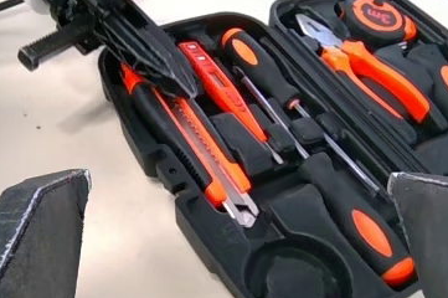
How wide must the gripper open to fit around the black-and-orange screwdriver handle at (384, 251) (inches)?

around 0.9 in

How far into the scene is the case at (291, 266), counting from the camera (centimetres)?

around 26.6 cm

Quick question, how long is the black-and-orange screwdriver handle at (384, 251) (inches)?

around 3.6 in

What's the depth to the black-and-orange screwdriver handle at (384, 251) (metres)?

around 0.271 m

